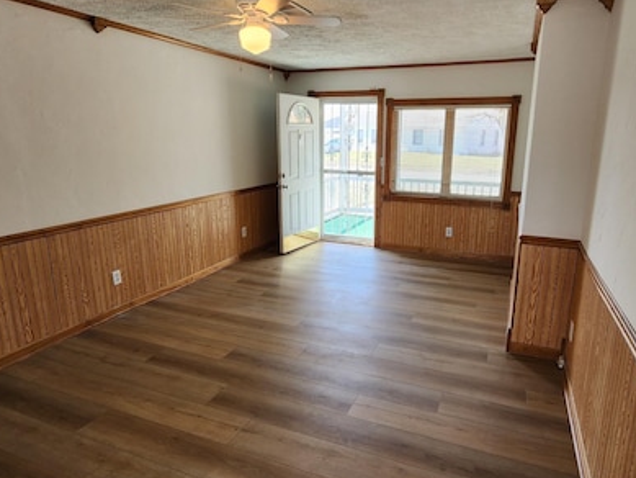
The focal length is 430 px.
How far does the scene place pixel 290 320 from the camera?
3363 mm

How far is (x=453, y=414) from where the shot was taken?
7.24ft

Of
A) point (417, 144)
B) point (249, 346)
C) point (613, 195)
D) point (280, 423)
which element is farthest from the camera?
point (417, 144)

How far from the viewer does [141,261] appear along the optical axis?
376 cm

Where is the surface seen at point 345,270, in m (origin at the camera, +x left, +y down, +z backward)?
(-0.31, 0.34, -4.52)

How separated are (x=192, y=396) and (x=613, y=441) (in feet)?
6.58

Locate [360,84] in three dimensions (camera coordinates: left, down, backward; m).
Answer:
(-0.53, -1.86, -5.13)

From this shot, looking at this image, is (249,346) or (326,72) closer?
(249,346)

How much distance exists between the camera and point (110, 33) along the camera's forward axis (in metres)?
3.28

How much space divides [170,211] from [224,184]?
863 mm

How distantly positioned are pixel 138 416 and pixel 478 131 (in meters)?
4.26

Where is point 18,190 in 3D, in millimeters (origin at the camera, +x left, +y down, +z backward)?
(1879, -304, -2815)

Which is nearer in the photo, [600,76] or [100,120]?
[600,76]

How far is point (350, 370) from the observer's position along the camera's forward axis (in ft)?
8.67

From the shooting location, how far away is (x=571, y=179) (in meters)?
2.44

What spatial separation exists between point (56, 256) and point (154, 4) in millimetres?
1810

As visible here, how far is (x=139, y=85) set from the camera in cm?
358

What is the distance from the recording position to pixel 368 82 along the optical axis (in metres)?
5.08

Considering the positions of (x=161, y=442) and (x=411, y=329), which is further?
(x=411, y=329)

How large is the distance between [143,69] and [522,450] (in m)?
3.75

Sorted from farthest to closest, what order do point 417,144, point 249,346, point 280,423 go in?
point 417,144
point 249,346
point 280,423

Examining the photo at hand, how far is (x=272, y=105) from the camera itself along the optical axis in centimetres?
538

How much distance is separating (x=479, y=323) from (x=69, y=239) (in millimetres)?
3095
